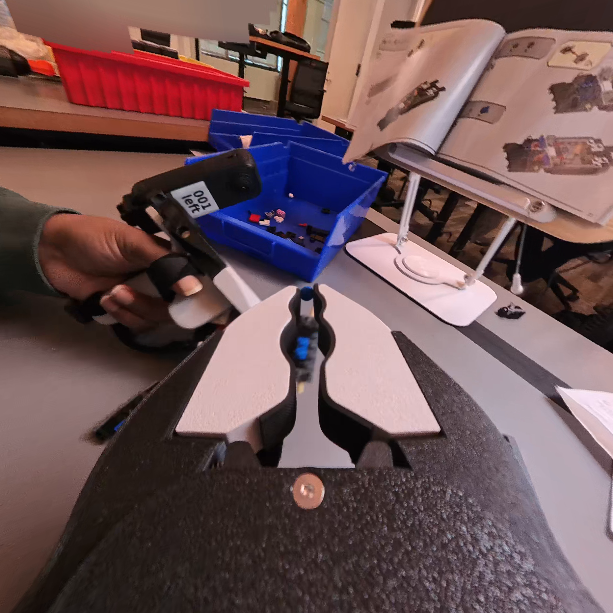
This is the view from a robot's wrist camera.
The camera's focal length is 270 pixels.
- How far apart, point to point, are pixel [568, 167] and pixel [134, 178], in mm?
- 633 millimeters
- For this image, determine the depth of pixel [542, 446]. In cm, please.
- 24.2 centimeters
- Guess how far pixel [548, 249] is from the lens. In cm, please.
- 156.8 centimeters
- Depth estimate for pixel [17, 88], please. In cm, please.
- 57.8 centimeters
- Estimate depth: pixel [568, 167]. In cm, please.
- 24.2 centimeters
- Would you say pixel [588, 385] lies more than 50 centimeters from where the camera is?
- No
